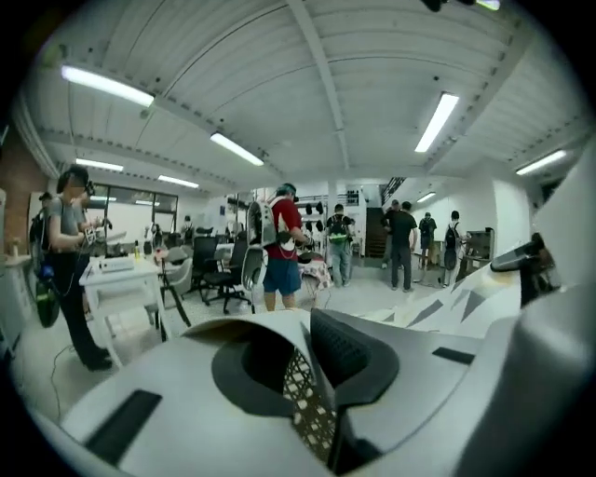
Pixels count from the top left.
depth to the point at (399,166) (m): 2.93
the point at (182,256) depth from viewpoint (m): 2.27
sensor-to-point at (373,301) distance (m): 2.16
